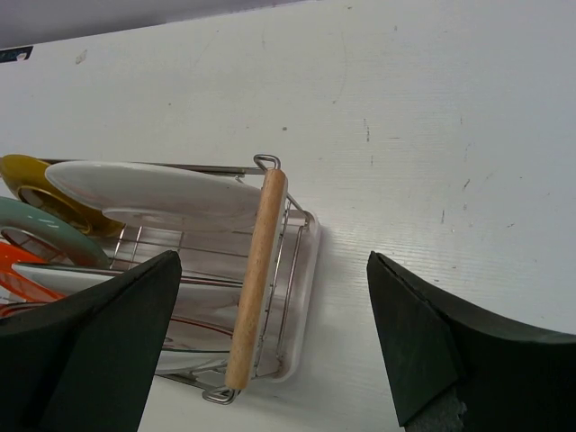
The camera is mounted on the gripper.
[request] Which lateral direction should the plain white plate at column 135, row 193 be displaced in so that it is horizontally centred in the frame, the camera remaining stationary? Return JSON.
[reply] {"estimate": "right"}
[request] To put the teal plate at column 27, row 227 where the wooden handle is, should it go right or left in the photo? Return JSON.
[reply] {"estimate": "right"}
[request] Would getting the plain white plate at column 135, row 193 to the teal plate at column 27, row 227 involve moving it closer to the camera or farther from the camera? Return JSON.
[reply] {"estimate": "farther"}
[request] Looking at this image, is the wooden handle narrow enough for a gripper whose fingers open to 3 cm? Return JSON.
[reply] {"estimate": true}
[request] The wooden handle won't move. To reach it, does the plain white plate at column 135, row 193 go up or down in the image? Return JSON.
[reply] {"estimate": "down"}
